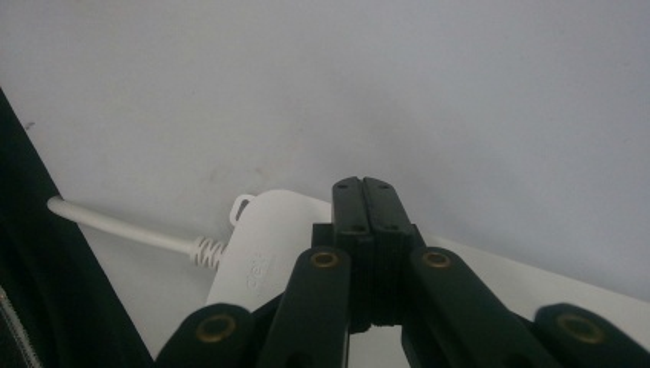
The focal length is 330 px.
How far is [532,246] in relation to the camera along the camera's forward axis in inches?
6.35

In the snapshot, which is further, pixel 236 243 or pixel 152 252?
pixel 152 252

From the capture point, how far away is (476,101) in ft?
0.598

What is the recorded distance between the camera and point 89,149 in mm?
171

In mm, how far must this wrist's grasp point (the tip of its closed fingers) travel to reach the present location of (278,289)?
44

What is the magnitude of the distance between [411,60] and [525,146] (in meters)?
0.077

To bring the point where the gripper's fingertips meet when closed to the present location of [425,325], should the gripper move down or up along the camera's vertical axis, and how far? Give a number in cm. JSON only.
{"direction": "down", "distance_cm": 2.1}

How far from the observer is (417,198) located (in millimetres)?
167

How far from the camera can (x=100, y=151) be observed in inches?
6.74

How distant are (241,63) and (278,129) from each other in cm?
4.6

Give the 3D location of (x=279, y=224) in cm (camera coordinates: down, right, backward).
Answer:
(1.6, -1.8, -13.1)

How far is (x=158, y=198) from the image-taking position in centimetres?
16.5

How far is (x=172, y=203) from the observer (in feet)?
0.539

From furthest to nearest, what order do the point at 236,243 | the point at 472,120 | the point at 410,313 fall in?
the point at 472,120, the point at 236,243, the point at 410,313

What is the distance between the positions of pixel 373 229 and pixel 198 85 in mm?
147

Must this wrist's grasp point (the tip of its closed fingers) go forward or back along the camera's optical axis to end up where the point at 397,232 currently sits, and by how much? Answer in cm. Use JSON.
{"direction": "back", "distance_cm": 3.7}

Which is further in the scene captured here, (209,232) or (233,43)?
(233,43)

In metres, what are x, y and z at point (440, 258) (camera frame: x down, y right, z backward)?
(0.016, 0.025, -0.071)

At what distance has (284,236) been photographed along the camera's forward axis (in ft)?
0.427

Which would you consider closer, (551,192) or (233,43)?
(551,192)

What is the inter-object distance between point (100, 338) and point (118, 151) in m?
0.089

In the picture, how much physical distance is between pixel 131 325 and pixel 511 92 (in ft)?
0.739

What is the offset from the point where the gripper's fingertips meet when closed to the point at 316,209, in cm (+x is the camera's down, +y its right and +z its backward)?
(0.4, -1.2, -2.1)

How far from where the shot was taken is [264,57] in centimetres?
18.8

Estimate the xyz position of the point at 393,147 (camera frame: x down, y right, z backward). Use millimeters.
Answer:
(-19, 36, -174)

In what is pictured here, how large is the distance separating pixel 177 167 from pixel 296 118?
0.066 meters

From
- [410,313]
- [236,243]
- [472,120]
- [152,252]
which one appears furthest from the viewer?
[472,120]
